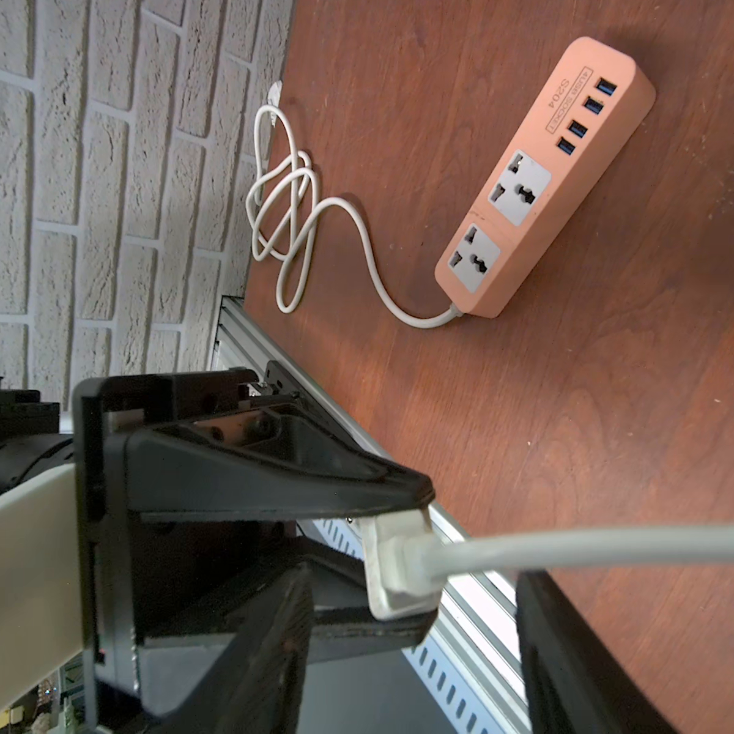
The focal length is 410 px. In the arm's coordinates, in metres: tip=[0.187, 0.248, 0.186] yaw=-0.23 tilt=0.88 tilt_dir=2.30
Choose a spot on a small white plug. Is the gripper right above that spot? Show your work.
Small white plug: pixel (399, 572)
Spot straight below the gripper: (439, 587)
Error right in the picture: about -0.007 m
Error up in the picture: about 0.004 m
Picture right, in the arm's axes = (cos(yaw), sin(yaw)) = (cos(-0.23), sin(-0.23)) = (0.974, -0.228)
Picture up, in the arm's axes = (-sin(yaw), cos(yaw)) = (0.228, 0.974)
Move = error right * picture right + error up * picture up = -0.007 * (0.974, -0.228) + 0.004 * (0.228, 0.974) = (-0.006, 0.005) m
Goal = tip + move = (0.187, 0.248) + (-0.006, 0.005) = (0.181, 0.253) m
Distance to move = sqrt((-0.006)^2 + 0.005^2) = 0.008 m
Lined up (within 0.02 m)? 0.008 < 0.02, so yes
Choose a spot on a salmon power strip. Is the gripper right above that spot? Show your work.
Salmon power strip: pixel (541, 191)
Spot straight below the gripper: (439, 587)
Error right in the picture: about -0.058 m (as if seen from straight overhead; perspective puts the point's pixel right of the landing spot)
Error up in the picture: about 0.146 m
Picture right, in the arm's axes = (cos(yaw), sin(yaw)) = (cos(-0.23), sin(-0.23)) = (0.974, -0.228)
Picture up, in the arm's axes = (-sin(yaw), cos(yaw)) = (0.228, 0.974)
Move = error right * picture right + error up * picture up = -0.058 * (0.974, -0.228) + 0.146 * (0.228, 0.974) = (-0.023, 0.155) m
Goal = tip + move = (0.187, 0.248) + (-0.023, 0.155) = (0.164, 0.403) m
Distance to move = sqrt((-0.023)^2 + 0.155^2) = 0.157 m
Lined up (within 0.02 m)? 0.157 >= 0.02, so no
